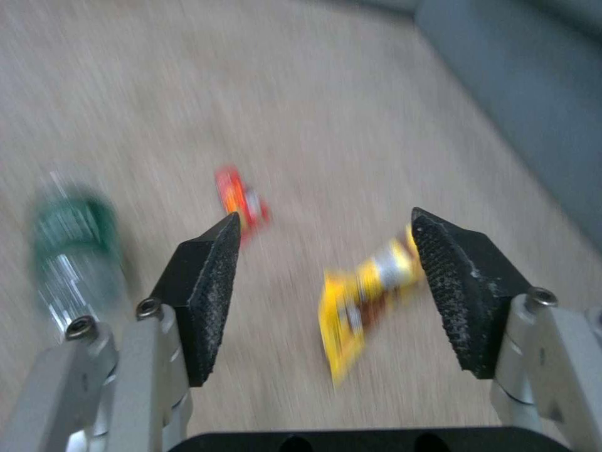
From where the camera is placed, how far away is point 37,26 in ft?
1.469

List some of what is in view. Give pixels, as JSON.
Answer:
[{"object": "yellow wrapper", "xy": [360, 295]}]

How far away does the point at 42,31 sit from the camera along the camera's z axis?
17.59 inches
